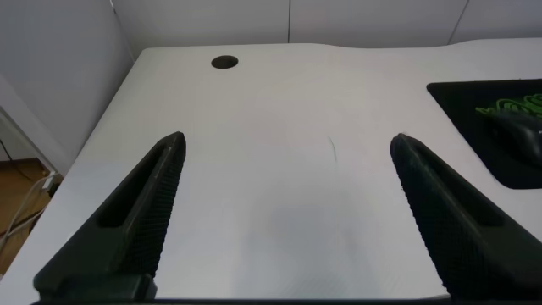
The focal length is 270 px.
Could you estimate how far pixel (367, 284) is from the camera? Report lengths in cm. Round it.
28 cm
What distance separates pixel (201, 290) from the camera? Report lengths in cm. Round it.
28 cm
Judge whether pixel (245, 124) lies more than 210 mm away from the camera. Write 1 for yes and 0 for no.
1
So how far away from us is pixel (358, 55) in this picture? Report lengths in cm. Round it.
61 cm
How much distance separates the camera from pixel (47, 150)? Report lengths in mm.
375 mm
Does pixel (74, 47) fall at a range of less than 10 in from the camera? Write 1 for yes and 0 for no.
0
